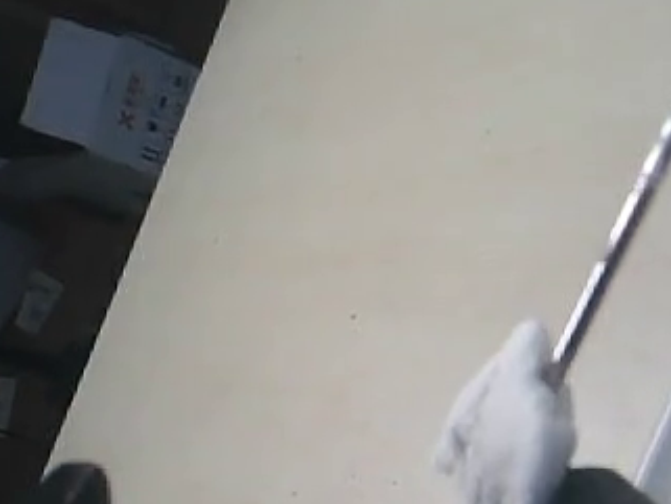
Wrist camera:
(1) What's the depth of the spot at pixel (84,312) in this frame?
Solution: 196.6 centimetres
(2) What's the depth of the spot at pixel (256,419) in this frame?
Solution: 64.9 centimetres
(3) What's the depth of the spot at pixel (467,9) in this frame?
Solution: 64.1 centimetres
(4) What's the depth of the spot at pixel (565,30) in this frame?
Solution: 54.7 centimetres
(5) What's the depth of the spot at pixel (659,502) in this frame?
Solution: 37.0 centimetres
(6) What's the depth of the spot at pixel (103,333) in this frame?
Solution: 95.7 centimetres
